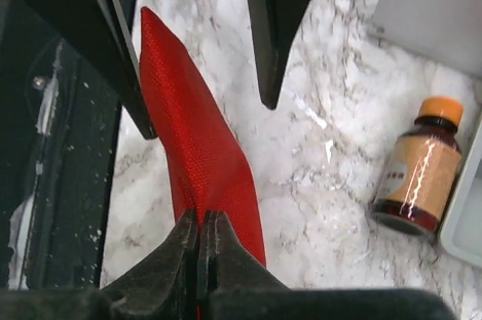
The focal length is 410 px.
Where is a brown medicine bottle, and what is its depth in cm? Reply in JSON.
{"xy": [411, 198], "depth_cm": 26.3}
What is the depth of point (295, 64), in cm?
34.8
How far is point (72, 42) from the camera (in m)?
0.145
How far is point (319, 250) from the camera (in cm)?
30.2
